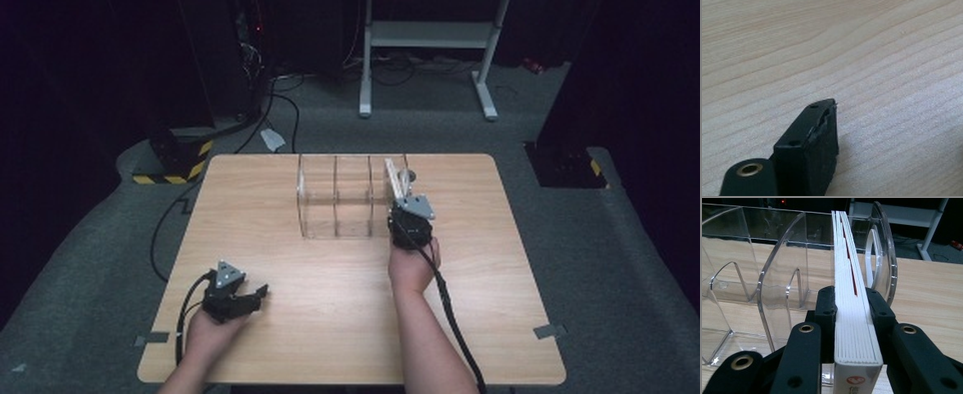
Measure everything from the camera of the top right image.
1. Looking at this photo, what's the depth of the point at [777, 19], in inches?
6.1 in
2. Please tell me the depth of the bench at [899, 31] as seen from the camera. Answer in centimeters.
13.7 cm
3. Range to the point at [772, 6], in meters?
0.161 m
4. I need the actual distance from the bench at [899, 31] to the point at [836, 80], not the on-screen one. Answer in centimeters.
4.5 cm
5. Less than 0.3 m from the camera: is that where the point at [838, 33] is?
yes
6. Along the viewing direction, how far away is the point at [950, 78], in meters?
0.117 m
